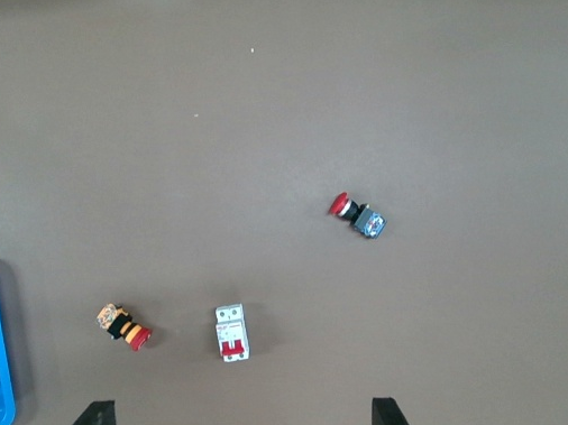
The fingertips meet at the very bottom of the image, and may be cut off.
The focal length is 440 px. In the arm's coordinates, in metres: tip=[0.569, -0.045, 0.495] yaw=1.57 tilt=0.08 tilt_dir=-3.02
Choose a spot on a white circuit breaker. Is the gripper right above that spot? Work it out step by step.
White circuit breaker: at (231, 333)
Going straight down, the gripper lands at: (266, 274)
Offset right in the image ≈ -0.048 m
Offset up in the image ≈ -0.075 m
Image right, in the arm's axes = (cos(yaw), sin(yaw)) = (cos(1.57), sin(1.57)) = (0.001, 1.000)
Image up, in the arm's axes = (-sin(yaw), cos(yaw)) = (-1.000, 0.001)
Move = offset right × image right + offset up × image up = -0.048 × (0.001, 1.000) + (-0.075) × (-1.000, 0.001) = (0.075, -0.048) m
Target = tip + move = (0.569, -0.045) + (0.075, -0.048) = (0.644, -0.093) m
Length of the move = √(0.075² + (-0.048)²) = 0.089 m
Lined up (within 0.02 m)? 0.089 ≥ 0.02, so no
